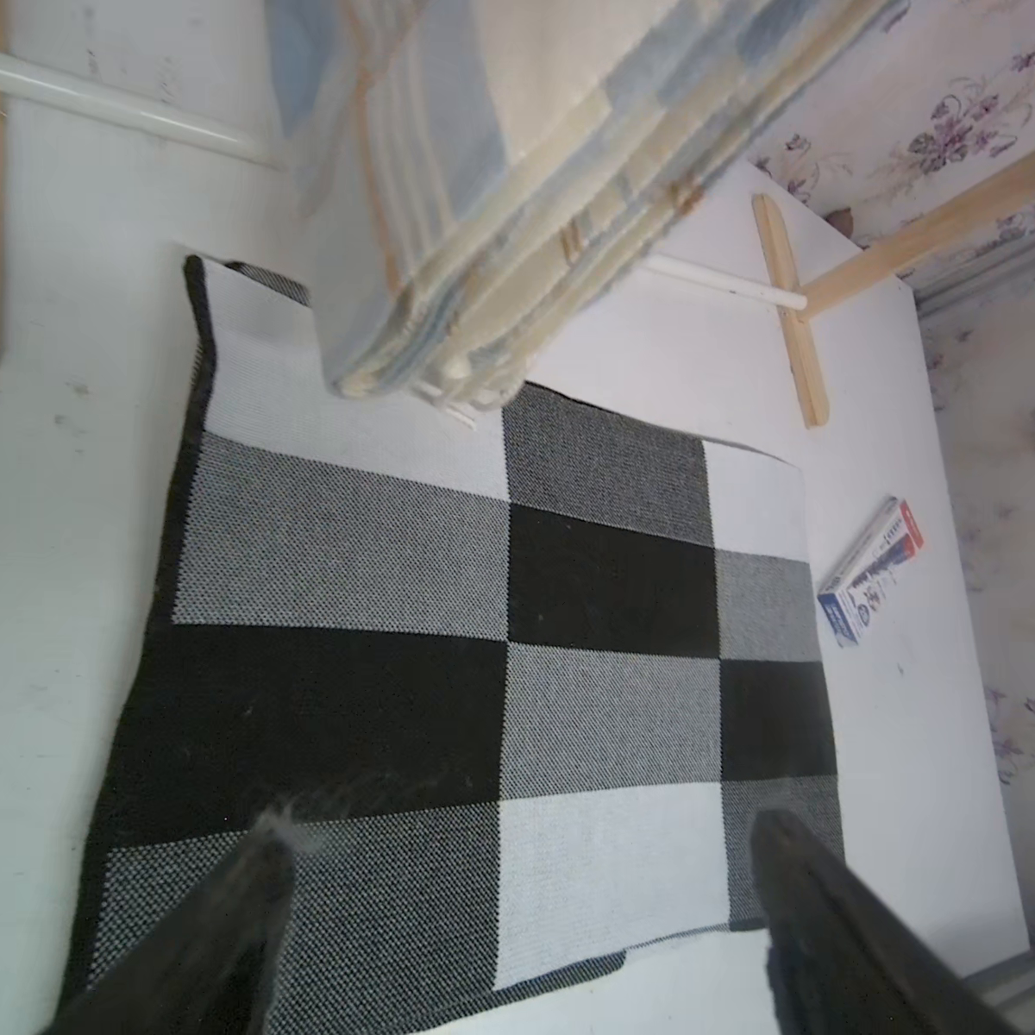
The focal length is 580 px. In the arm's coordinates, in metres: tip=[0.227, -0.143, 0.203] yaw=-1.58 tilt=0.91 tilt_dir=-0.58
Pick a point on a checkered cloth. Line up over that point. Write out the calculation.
Checkered cloth: pixel (341, 555)
Spot straight below the gripper: (281, 741)
Offset right in the picture ~ 0.020 m
Offset up in the picture ~ 0.075 m
Picture right, in the arm's axes = (cos(yaw), sin(yaw)) = (cos(-1.58), sin(-1.58)) = (-0.009, -1.000)
Picture up, in the arm's axes = (-sin(yaw), cos(yaw)) = (1.000, -0.009)
Move = offset right * picture right + offset up * picture up = 0.020 * (-0.009, -1.000) + 0.075 * (1.000, -0.009) = (0.075, -0.021) m
New position = tip + move = (0.227, -0.143) + (0.075, -0.021) = (0.302, -0.164) m
Length of the move = sqrt(0.075**2 + (-0.021)**2) = 0.078 m
Lined up already (within 0.02 m)? 0.078 >= 0.02, so no
